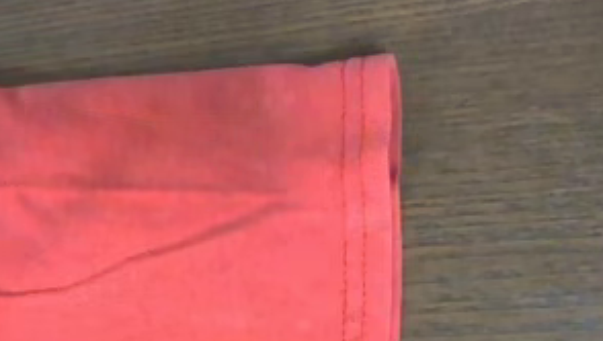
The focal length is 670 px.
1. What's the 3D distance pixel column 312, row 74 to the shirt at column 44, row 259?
11 cm
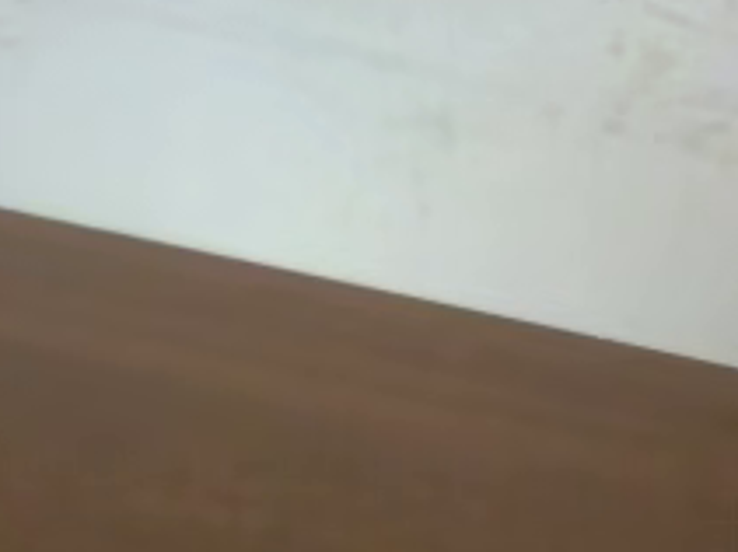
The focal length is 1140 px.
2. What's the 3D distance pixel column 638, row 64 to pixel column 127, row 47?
26 cm
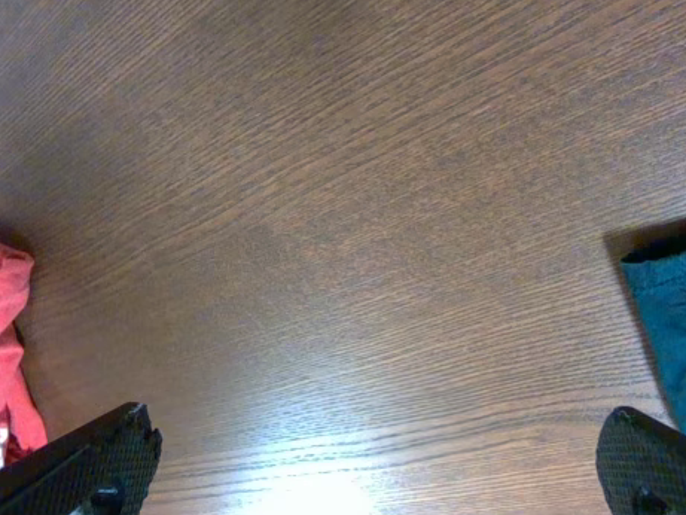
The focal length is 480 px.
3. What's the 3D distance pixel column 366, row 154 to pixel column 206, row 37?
10 cm
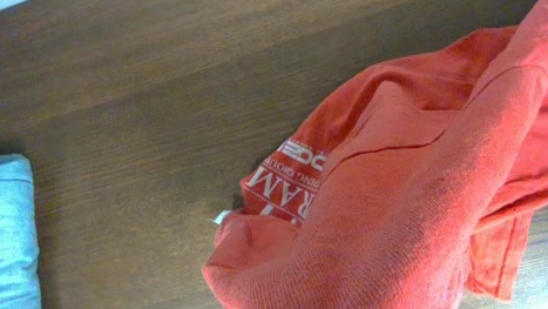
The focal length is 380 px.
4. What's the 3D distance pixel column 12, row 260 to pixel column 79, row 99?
18 cm
